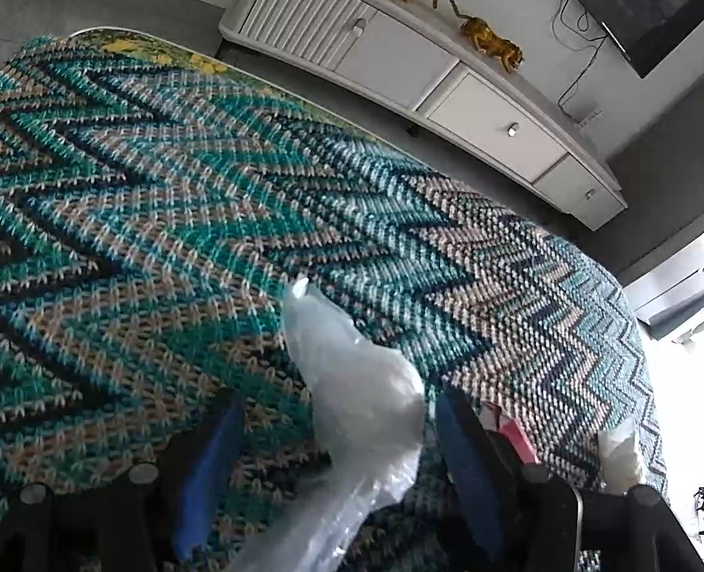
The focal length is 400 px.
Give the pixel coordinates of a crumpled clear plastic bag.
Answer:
[348, 437]

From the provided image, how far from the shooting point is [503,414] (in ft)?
0.585

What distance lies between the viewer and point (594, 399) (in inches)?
9.49

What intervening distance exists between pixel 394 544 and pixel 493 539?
0.211 ft

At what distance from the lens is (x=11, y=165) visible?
0.107 metres

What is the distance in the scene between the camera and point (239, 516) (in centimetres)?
10.0

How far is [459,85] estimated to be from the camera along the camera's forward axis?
41.83 inches

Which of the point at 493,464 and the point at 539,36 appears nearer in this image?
the point at 493,464

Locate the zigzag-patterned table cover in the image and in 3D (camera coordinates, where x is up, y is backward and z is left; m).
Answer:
[87, 241], at (0.015, -0.115, 0.090)

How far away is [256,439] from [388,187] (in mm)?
150

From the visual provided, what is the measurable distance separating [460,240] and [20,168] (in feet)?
0.739

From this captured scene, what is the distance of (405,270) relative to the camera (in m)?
0.191

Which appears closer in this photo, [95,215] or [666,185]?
[95,215]

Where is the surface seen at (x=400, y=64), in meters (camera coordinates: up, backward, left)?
(0.618, -0.997, -0.139)

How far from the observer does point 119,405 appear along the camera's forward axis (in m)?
0.098

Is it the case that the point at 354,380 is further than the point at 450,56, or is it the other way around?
the point at 450,56

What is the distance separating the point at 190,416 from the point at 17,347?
0.192 feet

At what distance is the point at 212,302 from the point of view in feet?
0.428

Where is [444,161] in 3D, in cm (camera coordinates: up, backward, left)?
(43.5, -133.2, -32.4)
